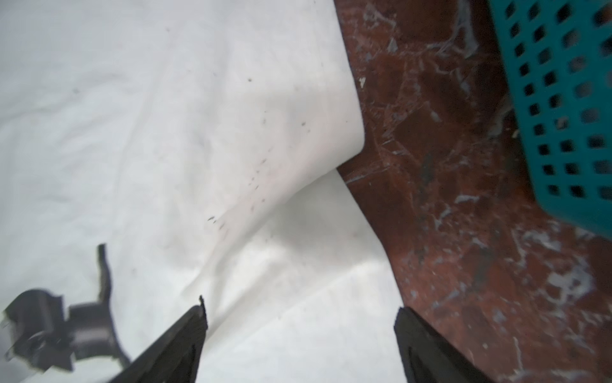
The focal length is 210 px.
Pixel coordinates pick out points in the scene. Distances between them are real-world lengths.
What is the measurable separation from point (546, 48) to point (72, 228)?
303 millimetres

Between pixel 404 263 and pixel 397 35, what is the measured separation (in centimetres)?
14.2

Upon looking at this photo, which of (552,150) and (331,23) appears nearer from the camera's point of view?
(552,150)

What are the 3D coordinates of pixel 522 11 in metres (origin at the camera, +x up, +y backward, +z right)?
(0.088, -0.111, 0.116)

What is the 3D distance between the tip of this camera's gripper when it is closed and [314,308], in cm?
5.9

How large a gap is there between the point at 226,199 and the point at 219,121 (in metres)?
0.051

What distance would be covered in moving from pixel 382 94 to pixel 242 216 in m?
0.122

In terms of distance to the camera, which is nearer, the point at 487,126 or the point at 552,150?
the point at 552,150

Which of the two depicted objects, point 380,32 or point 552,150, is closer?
point 552,150

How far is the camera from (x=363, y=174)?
14.6 cm

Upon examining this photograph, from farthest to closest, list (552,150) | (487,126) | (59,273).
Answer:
(59,273), (487,126), (552,150)

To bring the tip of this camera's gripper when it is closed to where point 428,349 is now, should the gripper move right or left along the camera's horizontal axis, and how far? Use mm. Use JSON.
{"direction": "right", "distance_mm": 44}

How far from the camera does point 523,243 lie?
0.453 feet

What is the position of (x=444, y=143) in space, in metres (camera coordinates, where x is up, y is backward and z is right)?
(0.030, -0.141, 0.096)

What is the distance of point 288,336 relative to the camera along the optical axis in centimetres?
14.9

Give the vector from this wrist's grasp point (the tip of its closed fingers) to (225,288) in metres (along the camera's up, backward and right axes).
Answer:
(-0.012, -0.057, -0.050)

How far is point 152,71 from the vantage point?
6.04 inches

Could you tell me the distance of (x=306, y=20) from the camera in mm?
146

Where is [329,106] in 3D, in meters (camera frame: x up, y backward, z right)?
(0.055, -0.146, 0.021)

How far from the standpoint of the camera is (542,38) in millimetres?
104

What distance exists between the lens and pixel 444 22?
0.463ft

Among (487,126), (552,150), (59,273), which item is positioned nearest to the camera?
(552,150)

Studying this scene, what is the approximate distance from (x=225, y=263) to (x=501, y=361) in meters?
0.192

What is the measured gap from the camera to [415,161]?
143mm

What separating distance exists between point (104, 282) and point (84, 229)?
39mm

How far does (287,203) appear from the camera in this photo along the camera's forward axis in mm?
148

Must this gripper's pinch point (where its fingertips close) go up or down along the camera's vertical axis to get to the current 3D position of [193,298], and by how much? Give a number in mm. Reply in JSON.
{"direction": "down", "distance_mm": 20}
